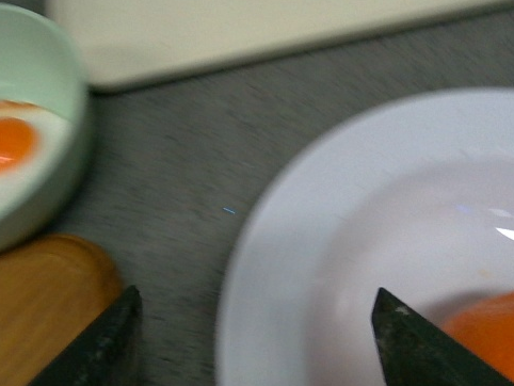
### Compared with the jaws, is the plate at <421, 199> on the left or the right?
Right, no doubt.

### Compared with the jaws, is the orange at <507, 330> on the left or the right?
Right, no doubt.

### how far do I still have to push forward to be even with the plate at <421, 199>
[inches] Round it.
Looks like 3 inches.

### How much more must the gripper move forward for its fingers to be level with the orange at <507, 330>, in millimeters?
Around 17 millimeters forward.

